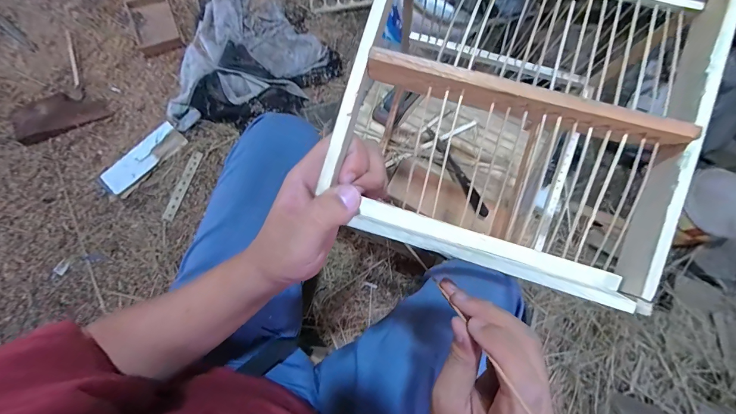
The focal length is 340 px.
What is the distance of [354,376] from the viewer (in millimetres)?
466

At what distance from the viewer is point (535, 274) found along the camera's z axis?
0.705 ft

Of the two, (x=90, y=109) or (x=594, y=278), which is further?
(x=90, y=109)

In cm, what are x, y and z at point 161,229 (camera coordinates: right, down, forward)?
(-53.7, 5.7, 87.8)

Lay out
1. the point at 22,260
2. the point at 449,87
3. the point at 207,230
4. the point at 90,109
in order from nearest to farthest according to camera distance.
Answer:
the point at 449,87
the point at 207,230
the point at 22,260
the point at 90,109

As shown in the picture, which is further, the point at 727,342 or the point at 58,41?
the point at 58,41

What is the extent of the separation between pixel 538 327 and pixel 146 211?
1.08 meters

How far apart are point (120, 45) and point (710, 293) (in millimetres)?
1760

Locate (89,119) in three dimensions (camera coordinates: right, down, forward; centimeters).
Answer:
(-75.7, -23.8, 91.5)

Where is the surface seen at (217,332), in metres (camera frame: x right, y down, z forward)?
(-0.135, 0.112, 0.303)

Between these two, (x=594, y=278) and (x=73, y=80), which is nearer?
(x=594, y=278)

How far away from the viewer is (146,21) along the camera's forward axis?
37.64 inches

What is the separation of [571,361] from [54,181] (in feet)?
4.59

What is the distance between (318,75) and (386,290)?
0.67m

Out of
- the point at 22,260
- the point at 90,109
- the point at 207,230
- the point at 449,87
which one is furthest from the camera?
the point at 90,109

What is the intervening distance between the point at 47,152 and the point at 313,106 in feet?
2.31

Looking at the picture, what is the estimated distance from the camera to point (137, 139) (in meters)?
0.90

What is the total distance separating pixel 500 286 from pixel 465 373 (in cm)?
25.0

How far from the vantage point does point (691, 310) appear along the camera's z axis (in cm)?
86.0

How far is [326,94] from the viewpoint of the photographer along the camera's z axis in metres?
1.03

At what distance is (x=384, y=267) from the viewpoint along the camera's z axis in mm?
902

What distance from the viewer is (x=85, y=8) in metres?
0.97

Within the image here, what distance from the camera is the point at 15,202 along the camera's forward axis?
86.0 centimetres
